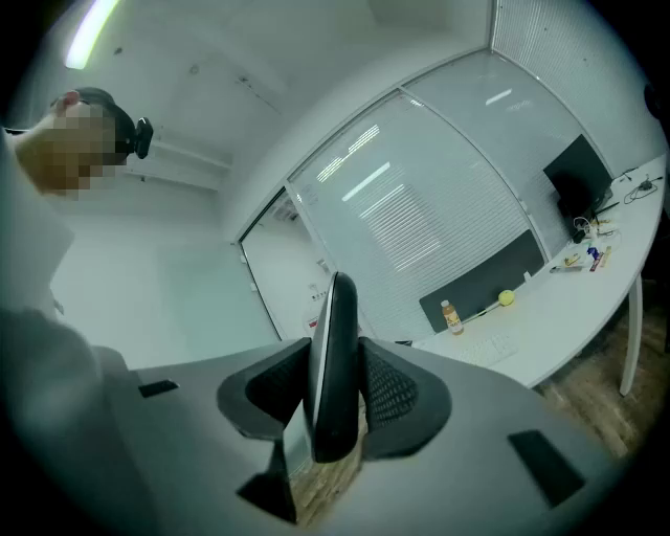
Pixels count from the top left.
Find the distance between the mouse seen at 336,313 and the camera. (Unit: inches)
3.9 in
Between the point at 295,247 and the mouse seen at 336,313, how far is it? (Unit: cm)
292.5 cm
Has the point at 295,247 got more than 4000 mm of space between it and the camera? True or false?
false
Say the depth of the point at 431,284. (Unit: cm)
78.7 cm
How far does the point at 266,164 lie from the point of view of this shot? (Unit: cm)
134.8 cm
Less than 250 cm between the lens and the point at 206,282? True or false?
true
